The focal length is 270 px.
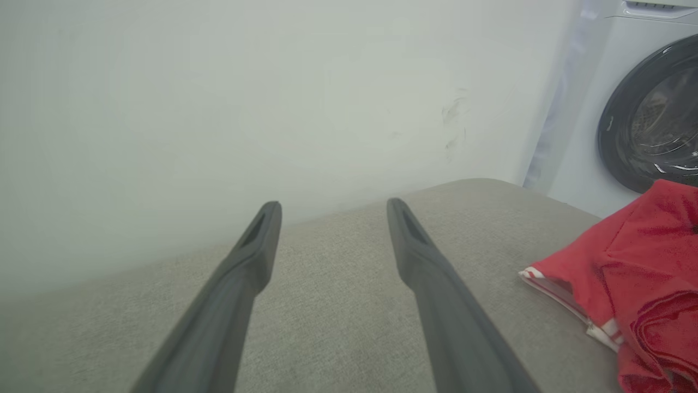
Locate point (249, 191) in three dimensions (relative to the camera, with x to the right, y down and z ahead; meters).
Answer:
(-0.183, 0.006, 0.499)

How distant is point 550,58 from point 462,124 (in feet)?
1.358

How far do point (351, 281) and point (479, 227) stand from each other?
0.214 metres

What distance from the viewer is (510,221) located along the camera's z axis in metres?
0.397

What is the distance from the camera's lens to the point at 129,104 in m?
0.362

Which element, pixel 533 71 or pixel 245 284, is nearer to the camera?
pixel 245 284

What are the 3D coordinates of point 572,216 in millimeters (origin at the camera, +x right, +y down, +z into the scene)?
(378, 46, 435)

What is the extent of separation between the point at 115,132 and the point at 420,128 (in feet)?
1.948

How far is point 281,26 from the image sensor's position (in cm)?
42.4

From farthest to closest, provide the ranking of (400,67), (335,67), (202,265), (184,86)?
(400,67)
(335,67)
(184,86)
(202,265)

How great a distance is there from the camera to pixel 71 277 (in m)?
0.401

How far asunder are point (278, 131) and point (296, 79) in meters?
0.096

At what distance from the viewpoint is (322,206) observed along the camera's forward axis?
1.970ft

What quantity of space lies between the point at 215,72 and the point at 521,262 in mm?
494

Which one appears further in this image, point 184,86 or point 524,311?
point 184,86

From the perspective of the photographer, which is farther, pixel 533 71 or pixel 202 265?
pixel 533 71

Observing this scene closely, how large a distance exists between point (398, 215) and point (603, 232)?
1.082 ft

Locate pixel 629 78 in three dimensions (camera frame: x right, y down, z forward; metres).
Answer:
(0.860, -0.337, 0.758)

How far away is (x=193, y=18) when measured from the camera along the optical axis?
1.192 feet

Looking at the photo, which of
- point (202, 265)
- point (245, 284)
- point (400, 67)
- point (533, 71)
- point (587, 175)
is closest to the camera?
point (245, 284)

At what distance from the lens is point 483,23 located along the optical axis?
637 mm

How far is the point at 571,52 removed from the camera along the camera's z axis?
0.842 meters

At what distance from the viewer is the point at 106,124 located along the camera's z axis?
35.8 centimetres
